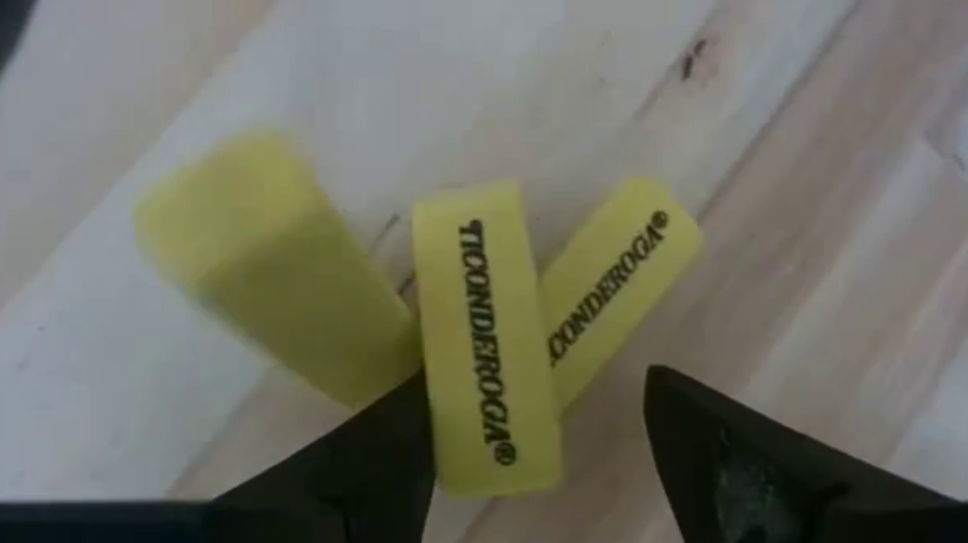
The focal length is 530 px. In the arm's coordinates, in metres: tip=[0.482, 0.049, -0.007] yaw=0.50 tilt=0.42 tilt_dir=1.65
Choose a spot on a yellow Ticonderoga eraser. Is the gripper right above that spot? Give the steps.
Yellow Ticonderoga eraser: pixel (488, 370)
Where the gripper would land: (550, 388)
Offset right in the image ≈ -0.015 m
Offset up in the image ≈ 0.005 m
Image right, in the arm's axes = (cos(yaw), sin(yaw)) = (cos(0.50), sin(0.50)) = (0.878, 0.479)
Image up, in the arm's axes = (-sin(yaw), cos(yaw)) = (-0.479, 0.878)
Move = offset right · image right + offset up · image up = -0.015 · (0.878, 0.479) + 0.005 · (-0.479, 0.878) = (-0.016, -0.003) m
Target = tip + move = (0.482, 0.049) + (-0.016, -0.003) = (0.466, 0.046) m
Distance to move = √((-0.016)² + (-0.003)²) = 0.016 m
Lined up (within 0.02 m)? 0.016 < 0.02, so yes
